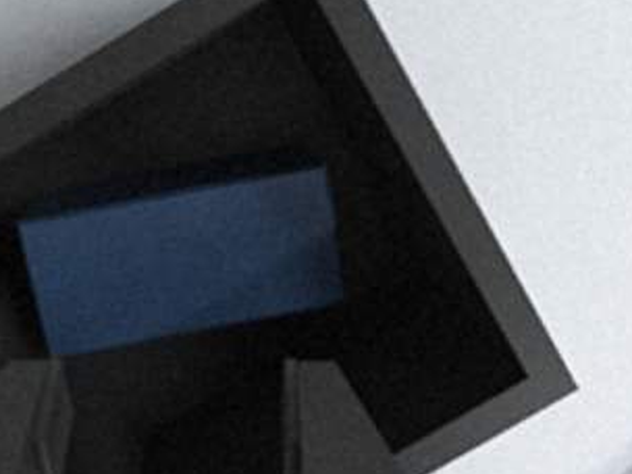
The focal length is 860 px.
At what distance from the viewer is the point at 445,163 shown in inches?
5.69

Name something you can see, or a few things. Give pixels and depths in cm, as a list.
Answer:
- bin [208, 398]: 22.8 cm
- block [183, 250]: 17.4 cm

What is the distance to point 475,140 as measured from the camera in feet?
0.74

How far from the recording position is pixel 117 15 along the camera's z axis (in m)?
0.21

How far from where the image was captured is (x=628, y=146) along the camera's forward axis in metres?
0.23

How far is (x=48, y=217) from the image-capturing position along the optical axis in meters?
0.17
